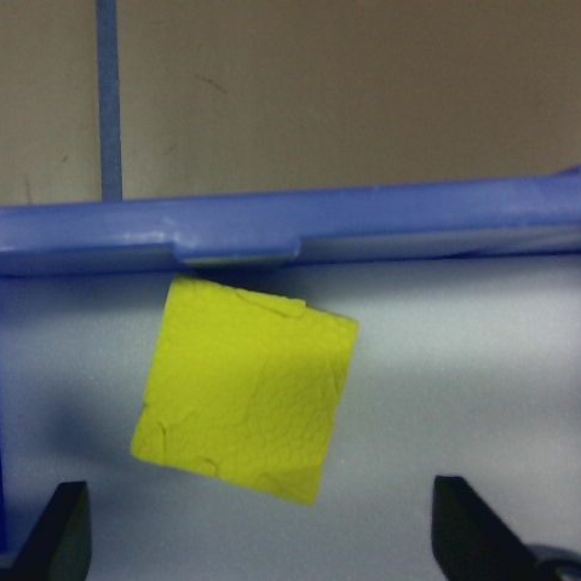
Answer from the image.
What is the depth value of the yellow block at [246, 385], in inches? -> 6.9in
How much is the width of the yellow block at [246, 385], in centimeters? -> 5.9cm
